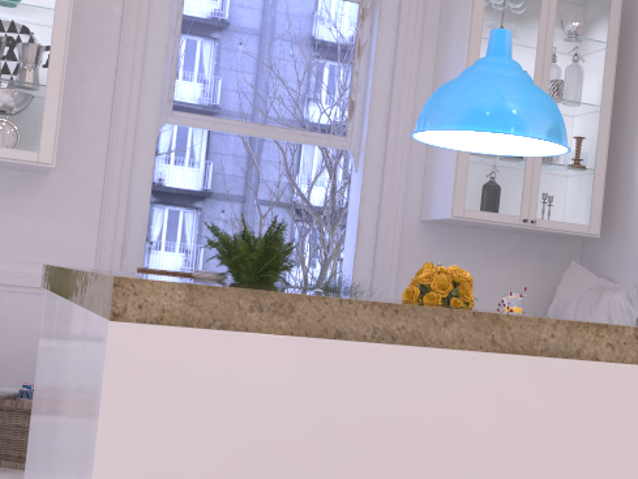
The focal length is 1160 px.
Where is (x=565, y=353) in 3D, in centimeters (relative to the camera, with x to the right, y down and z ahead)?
(29, 13, 132)

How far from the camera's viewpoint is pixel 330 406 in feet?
4.08

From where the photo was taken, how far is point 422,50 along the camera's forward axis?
5.85 meters

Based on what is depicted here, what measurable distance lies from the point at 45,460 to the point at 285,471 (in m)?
0.64

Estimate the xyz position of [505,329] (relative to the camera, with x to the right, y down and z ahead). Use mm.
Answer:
(212, 102, 1301)

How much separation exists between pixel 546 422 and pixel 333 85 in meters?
4.67

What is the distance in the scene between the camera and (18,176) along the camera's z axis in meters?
5.30

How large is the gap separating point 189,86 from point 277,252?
1109 mm

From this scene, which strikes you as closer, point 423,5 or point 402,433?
point 402,433

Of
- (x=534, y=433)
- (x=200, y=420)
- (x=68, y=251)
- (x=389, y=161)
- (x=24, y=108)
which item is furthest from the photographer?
(x=389, y=161)

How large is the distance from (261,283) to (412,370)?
3777mm

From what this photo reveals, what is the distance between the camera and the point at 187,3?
567 cm

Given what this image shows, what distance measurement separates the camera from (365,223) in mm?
5796

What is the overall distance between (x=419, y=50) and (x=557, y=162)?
2.96 ft

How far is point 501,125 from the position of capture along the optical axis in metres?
3.78

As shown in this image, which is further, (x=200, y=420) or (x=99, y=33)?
(x=99, y=33)

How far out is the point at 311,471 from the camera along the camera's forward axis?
1236 mm

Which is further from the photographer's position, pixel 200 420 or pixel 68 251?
pixel 68 251

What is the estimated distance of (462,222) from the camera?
5.66 meters

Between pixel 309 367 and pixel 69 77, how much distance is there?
4.36 metres

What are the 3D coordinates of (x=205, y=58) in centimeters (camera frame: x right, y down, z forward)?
(-54, -88, 569)

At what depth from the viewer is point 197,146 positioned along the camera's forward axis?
8910 millimetres

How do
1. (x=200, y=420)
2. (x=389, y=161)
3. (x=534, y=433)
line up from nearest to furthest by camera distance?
(x=200, y=420), (x=534, y=433), (x=389, y=161)
